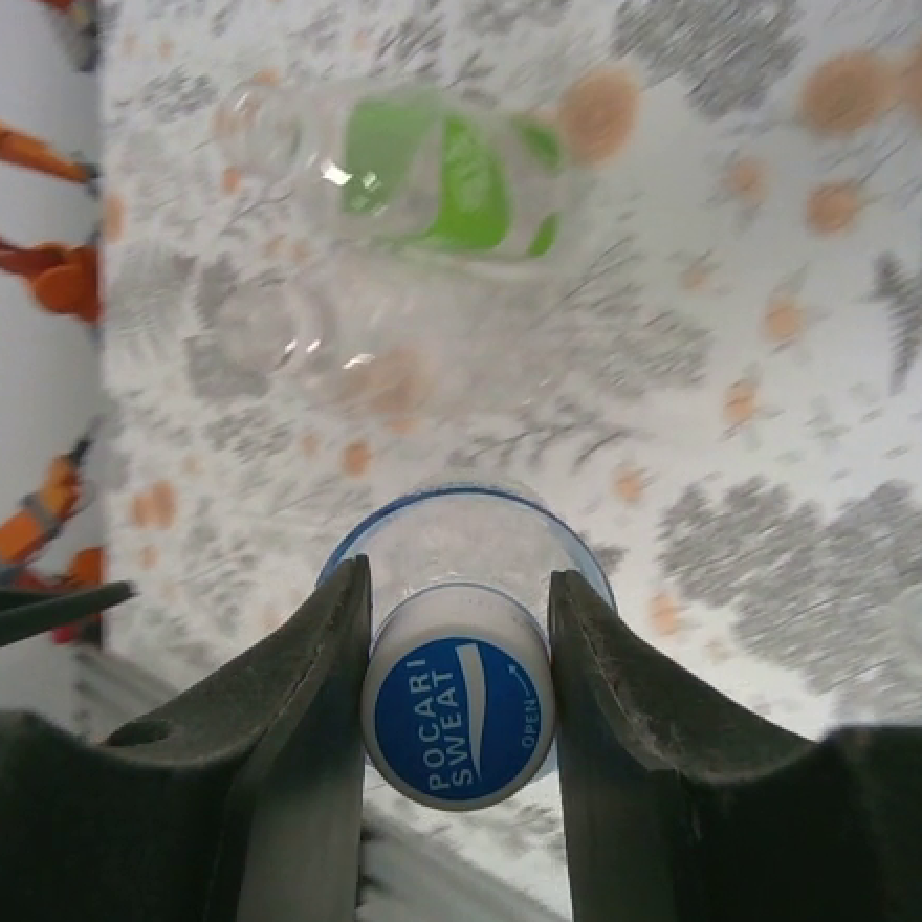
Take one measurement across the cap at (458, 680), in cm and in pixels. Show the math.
Physical span: about 3.3 cm
Edge pixels: (458, 583), (458, 809)
Span in pixels = 809 - 583 = 226 px
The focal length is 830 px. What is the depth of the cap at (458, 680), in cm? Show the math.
Distance = focal length * physical span / span in pixels = 830 * 3.3 / 226 = 12.1 cm
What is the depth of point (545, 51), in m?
0.376
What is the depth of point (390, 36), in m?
0.442
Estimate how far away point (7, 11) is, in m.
0.671
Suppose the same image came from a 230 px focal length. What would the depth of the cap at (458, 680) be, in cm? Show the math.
Distance = focal length * physical span / span in pixels = 230 * 3.3 / 226 = 3.4 cm
